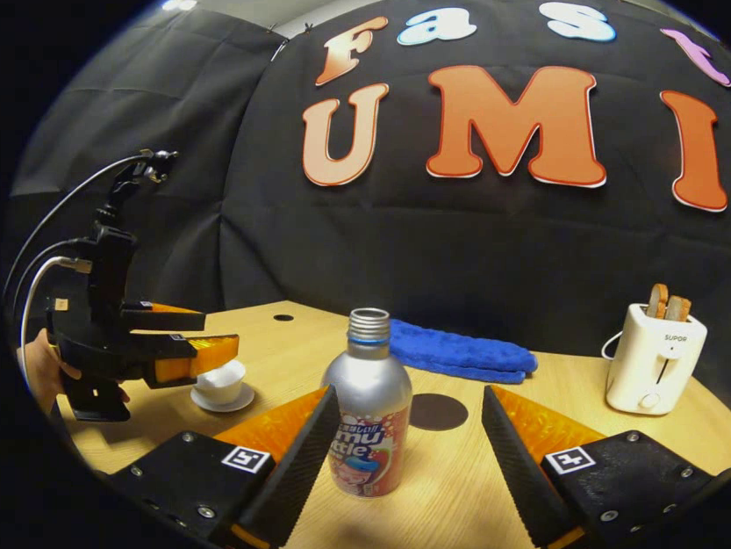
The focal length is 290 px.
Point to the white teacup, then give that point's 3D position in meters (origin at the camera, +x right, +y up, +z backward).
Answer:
(220, 384), at (-0.194, -0.158, -0.308)

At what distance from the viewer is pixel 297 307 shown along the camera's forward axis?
832mm

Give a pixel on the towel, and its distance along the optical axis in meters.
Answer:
(462, 354), 0.487 meters

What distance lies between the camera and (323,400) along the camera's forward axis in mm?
136

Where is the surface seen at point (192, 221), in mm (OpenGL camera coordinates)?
(-631, 206, -866)

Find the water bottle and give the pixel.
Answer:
[368,417]

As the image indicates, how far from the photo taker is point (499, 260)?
1.680ft

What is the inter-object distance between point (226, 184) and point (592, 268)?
117.7 centimetres

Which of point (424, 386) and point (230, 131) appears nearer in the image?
point (424, 386)

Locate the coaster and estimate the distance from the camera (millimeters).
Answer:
(438, 411), 345 millimeters

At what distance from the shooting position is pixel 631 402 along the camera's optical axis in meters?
0.231

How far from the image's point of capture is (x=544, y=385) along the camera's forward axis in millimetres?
387

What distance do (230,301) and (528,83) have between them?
3.776 feet

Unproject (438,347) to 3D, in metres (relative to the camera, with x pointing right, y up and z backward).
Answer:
(0.138, -0.162, -0.522)

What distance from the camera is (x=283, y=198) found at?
81.5 centimetres

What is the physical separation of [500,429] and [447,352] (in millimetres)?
420

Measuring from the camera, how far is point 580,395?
0.328 meters

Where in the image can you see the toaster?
(654, 358)

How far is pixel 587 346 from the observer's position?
1.488 ft

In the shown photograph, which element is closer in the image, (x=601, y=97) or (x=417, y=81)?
(x=601, y=97)

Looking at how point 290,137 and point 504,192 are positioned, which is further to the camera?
point 290,137

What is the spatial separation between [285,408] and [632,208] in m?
0.592
